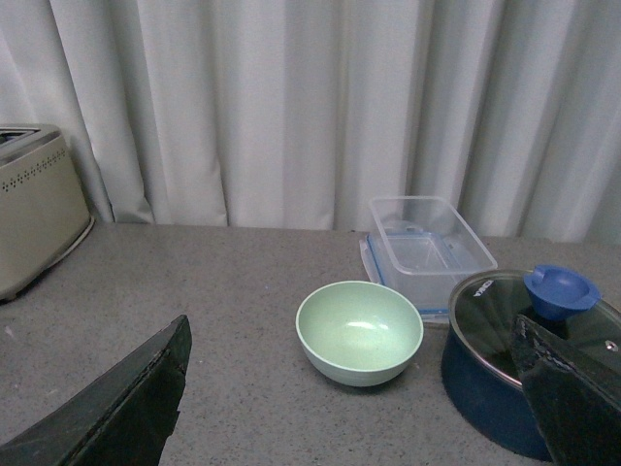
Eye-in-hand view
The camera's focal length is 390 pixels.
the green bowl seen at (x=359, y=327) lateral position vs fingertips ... Right: 5 centimeters
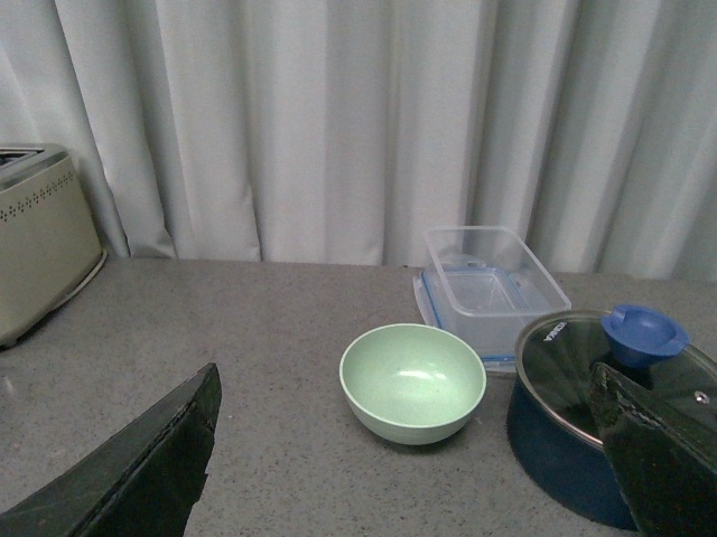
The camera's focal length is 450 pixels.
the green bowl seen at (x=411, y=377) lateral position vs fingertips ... Right: 5 centimeters
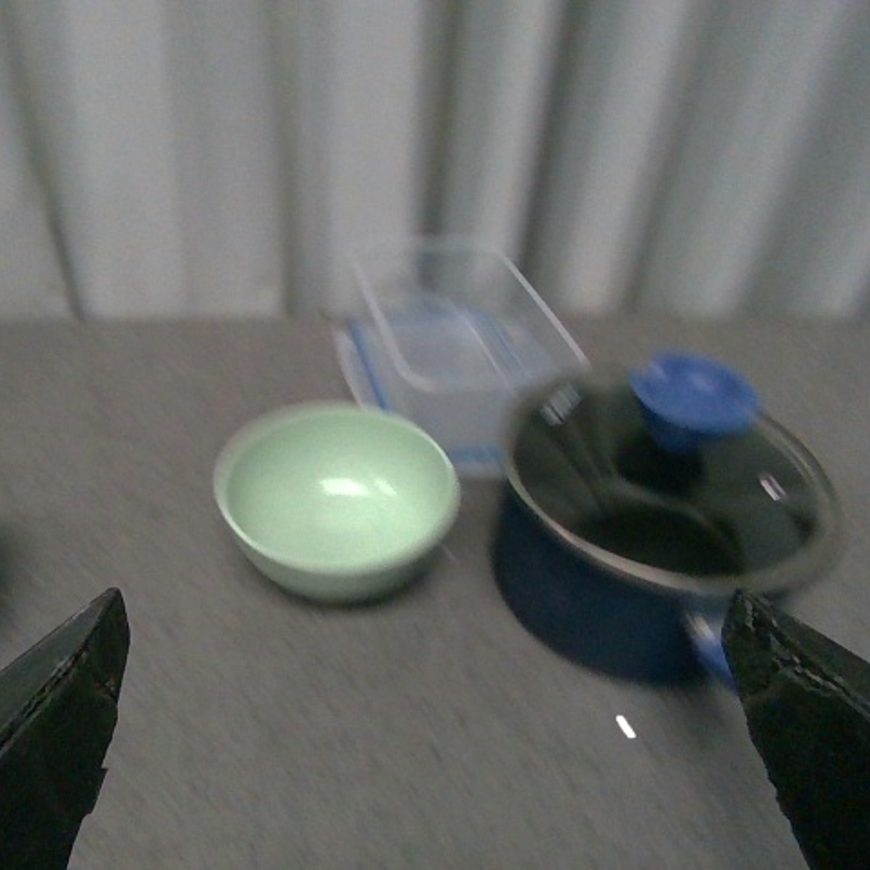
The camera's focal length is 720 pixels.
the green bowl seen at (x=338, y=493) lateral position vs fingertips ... Left: 2 centimeters
